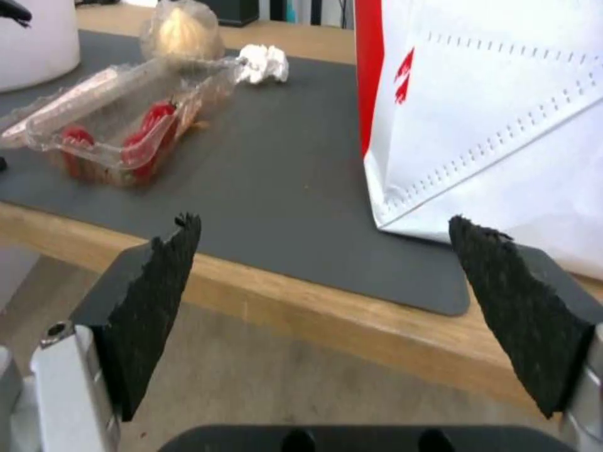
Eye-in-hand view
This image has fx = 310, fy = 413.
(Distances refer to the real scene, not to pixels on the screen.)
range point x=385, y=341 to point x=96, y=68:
48.4 centimeters
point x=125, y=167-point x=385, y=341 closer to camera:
point x=385, y=341
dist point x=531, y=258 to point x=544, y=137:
9.6 centimeters
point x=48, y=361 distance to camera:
6.9 centimeters
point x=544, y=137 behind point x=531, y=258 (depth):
6.6 centimeters
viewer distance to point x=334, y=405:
88.1 centimeters
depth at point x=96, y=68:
43.4 centimeters
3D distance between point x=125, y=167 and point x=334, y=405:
81.4 centimeters
